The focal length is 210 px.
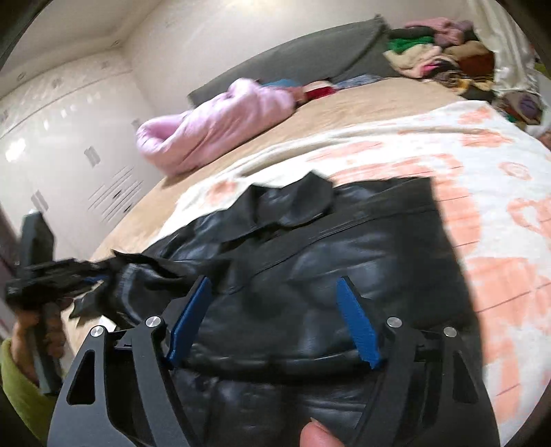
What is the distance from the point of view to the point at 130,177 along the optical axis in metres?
1.976

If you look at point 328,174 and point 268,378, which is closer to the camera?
point 268,378

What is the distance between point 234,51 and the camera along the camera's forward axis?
1608 millimetres

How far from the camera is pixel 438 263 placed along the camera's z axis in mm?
139

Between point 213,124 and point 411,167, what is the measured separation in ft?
2.906

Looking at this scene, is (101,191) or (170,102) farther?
(170,102)

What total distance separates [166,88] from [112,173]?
1.268 meters

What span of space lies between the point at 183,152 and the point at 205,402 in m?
1.062

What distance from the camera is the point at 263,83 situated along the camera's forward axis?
1.652 m

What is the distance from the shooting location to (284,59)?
1.473m

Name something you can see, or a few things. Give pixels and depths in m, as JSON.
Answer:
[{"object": "grey headboard", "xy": [310, 55], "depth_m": 1.386}, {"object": "pink quilted coat", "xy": [220, 120], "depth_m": 0.895}]

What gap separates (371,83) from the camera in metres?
1.214

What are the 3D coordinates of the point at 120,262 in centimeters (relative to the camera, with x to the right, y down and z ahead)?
(-18.4, 4.3, 20.3)

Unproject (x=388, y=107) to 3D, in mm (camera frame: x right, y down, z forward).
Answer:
(415, -433, 601)

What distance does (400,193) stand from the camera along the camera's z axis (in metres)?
0.209

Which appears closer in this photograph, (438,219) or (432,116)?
(438,219)

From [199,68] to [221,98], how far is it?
142.6 centimetres

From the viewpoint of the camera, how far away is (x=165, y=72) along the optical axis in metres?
1.869
